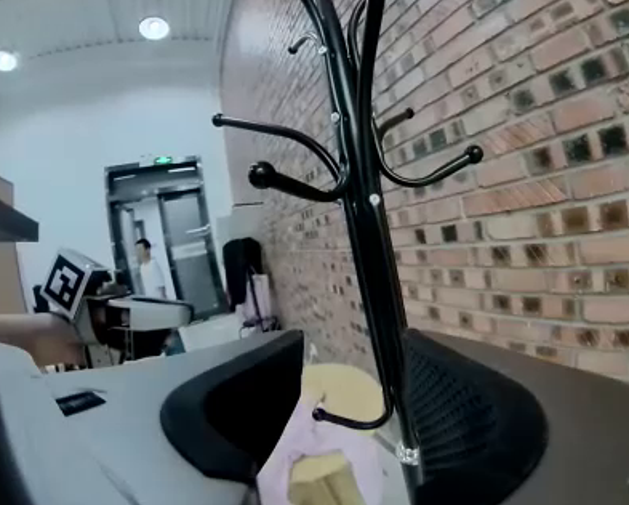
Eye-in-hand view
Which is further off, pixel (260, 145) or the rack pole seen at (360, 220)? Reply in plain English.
Of the pair pixel (260, 145) and the rack pole seen at (360, 220), the one farther out is pixel (260, 145).
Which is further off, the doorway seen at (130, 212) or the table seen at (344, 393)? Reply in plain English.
Of the pair the doorway seen at (130, 212) and the table seen at (344, 393), the one farther out is the doorway.
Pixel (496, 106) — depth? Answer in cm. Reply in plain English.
The distance from the camera to pixel (496, 106) is 38 centimetres.
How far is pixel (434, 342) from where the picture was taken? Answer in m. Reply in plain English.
The depth of pixel (434, 342) is 0.09 metres.
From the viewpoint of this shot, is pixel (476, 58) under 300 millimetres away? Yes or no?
No.
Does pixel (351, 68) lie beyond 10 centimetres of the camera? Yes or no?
Yes.
